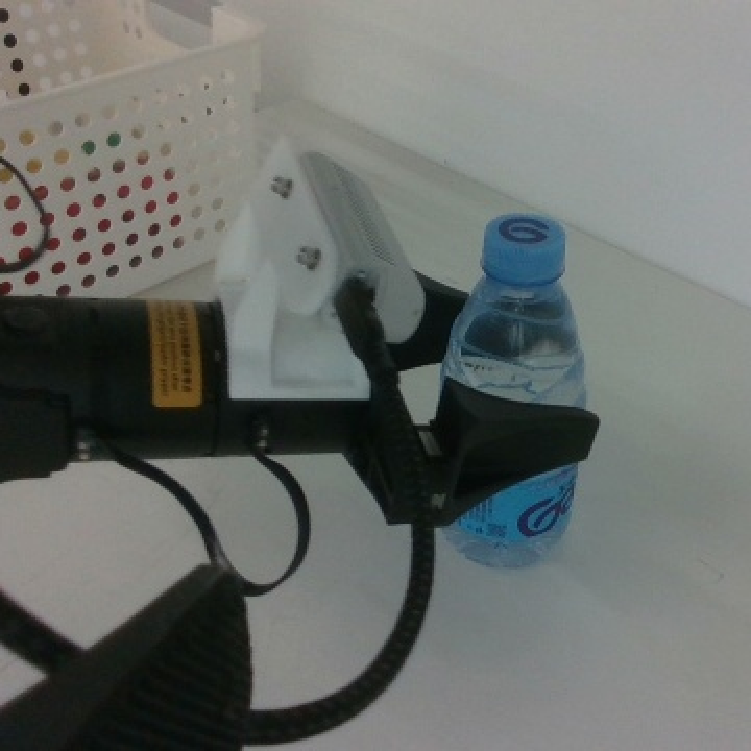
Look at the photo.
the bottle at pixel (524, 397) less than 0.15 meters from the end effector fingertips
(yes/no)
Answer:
no
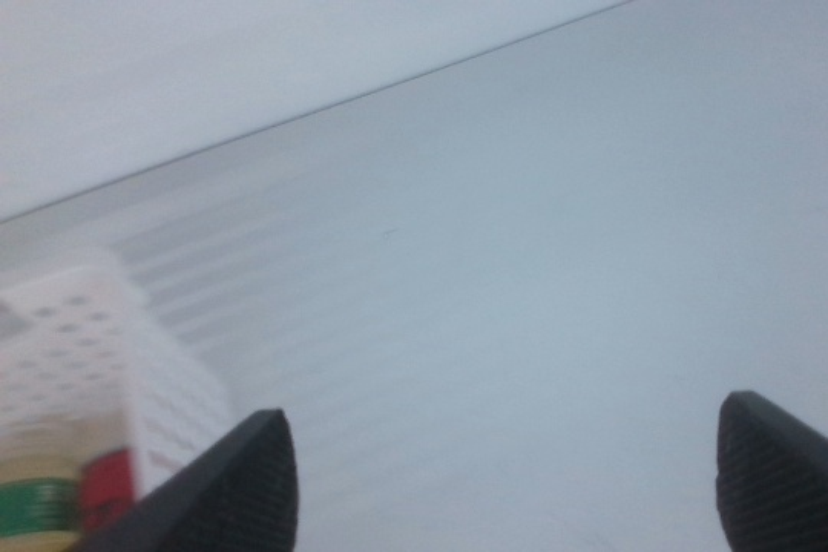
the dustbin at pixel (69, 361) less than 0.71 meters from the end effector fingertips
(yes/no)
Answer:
yes
